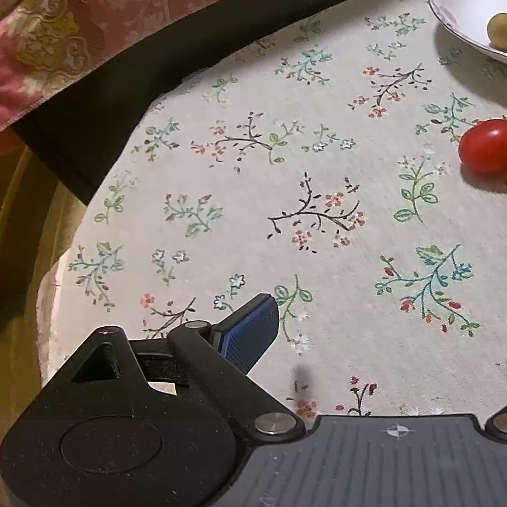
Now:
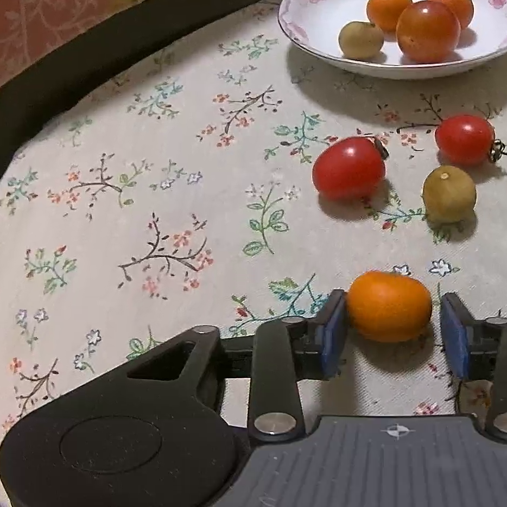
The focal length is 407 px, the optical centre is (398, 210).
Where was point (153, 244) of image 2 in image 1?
[304, 201]
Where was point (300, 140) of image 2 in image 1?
[450, 120]
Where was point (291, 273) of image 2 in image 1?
[438, 242]
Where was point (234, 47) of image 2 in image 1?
[381, 22]
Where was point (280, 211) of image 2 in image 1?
[430, 184]
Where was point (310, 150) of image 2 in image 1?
[459, 130]
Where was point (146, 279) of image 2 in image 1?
[296, 232]
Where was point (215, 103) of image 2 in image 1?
[366, 76]
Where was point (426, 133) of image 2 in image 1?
out of view
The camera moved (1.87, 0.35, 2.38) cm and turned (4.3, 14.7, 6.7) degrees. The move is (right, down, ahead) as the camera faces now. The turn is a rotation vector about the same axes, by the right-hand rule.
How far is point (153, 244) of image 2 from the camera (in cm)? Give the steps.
In image 1: (304, 201)
Lens distortion: too large to triangulate
Depth ≈ 18.3 cm
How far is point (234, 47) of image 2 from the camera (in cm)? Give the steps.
In image 1: (381, 22)
Lens distortion: too large to triangulate
Depth ≈ 28.5 cm
